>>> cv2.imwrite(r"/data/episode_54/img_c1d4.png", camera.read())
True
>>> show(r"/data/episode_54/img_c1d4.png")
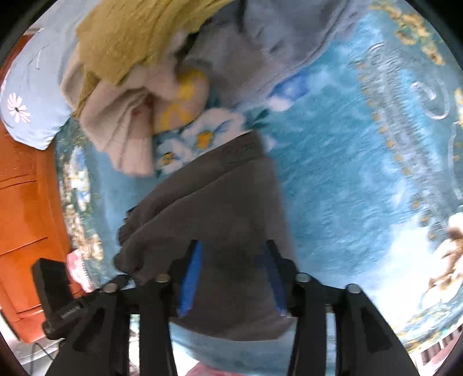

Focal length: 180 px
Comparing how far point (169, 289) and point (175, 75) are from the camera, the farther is point (175, 75).
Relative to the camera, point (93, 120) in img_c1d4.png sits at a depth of 165 mm.
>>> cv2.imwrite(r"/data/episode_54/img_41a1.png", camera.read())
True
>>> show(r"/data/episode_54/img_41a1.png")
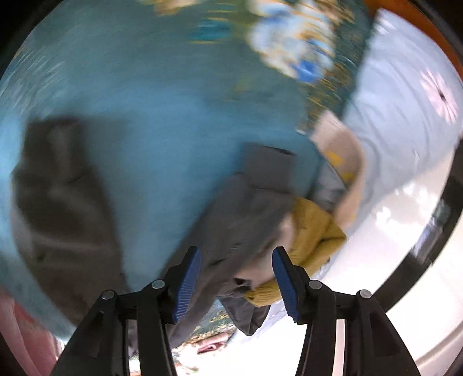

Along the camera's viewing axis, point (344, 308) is 60 mm out.
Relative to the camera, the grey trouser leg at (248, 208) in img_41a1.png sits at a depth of 248 mm.
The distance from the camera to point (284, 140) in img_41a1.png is 282 mm.
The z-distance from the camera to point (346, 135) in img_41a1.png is 312 mm.
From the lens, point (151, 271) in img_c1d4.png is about 164 mm away.
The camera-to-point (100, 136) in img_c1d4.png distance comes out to 178 mm.
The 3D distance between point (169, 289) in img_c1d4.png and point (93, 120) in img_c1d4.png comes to 232 mm.
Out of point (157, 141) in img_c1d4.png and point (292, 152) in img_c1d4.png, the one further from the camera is point (157, 141) in img_c1d4.png.
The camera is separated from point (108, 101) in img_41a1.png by 119 mm.
